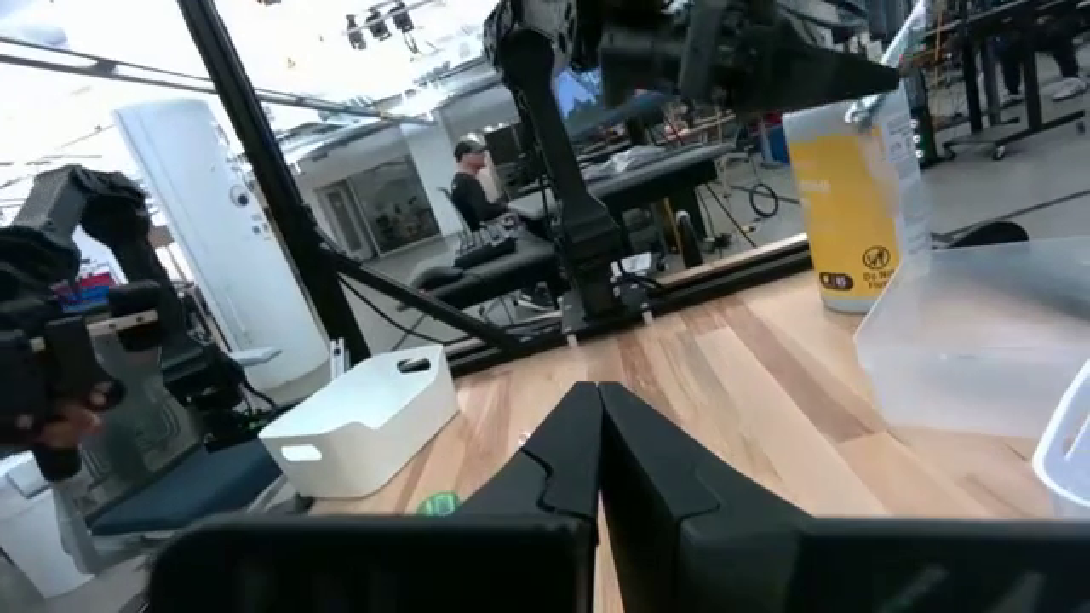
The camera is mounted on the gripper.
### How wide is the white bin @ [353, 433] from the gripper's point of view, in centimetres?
20.5

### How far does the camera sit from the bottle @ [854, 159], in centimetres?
51.2

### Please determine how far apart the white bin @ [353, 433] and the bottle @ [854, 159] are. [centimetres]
54.4

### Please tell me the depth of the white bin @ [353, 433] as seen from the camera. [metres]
0.537

